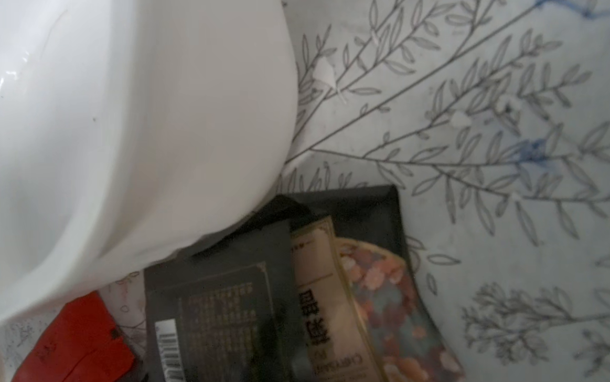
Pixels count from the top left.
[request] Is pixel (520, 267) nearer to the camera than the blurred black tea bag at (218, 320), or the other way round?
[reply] pixel (520, 267)
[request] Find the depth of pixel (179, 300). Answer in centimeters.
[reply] 12
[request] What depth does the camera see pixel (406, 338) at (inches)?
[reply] 3
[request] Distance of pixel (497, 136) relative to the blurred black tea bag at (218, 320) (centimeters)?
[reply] 9
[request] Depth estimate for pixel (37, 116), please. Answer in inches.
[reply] 8
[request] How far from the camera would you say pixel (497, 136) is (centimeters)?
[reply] 8
